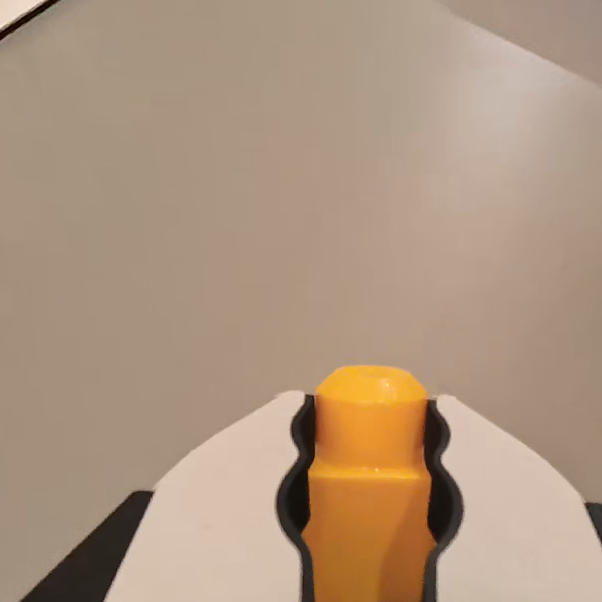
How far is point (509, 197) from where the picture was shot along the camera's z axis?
252mm

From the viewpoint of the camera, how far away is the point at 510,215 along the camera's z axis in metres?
0.245

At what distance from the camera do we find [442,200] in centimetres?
24.8

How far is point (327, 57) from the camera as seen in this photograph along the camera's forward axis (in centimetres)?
29.9

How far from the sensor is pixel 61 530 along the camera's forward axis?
154 mm

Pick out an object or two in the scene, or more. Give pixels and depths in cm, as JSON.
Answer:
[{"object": "single-stud yellow mega block", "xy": [369, 525], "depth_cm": 11.8}, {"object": "grey table", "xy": [356, 138], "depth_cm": 26.6}]

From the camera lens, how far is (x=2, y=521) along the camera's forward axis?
0.155 m

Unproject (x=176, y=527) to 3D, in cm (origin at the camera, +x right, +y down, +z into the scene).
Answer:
(-1.9, 3.6, 8.3)

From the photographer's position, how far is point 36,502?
0.520ft

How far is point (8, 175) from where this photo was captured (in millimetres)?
236
